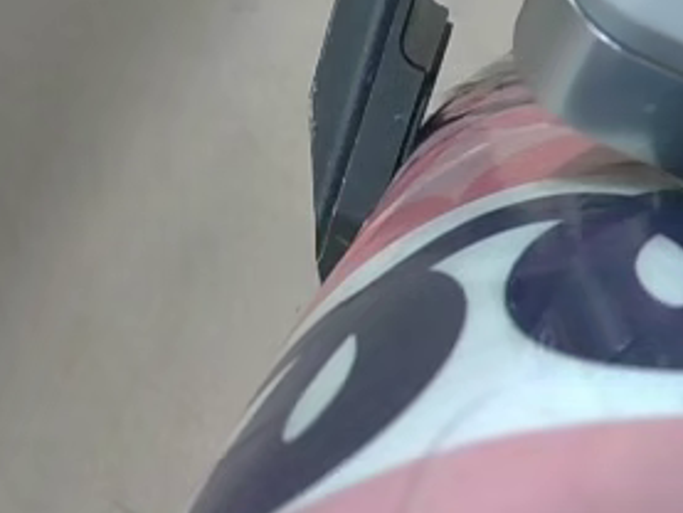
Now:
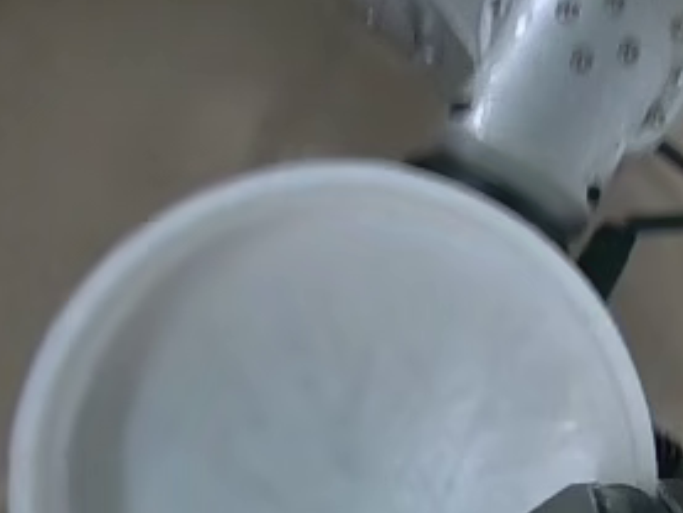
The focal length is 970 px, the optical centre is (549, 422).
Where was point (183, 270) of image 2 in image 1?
moved
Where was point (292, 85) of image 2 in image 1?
out of view
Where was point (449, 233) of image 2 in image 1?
moved
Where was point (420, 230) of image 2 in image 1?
moved
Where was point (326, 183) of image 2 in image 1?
moved
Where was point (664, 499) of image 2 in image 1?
on the gripper
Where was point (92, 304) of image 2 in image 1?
moved
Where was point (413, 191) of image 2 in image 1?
moved
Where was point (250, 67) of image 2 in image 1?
out of view
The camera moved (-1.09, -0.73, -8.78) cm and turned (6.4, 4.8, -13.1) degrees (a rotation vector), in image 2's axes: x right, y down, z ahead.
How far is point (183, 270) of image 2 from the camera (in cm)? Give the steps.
In image 1: it moved, so can't triangulate
Depth ≈ 9.6 cm
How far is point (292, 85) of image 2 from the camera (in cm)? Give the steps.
In image 1: out of view, so can't triangulate
Depth ≈ 27.4 cm
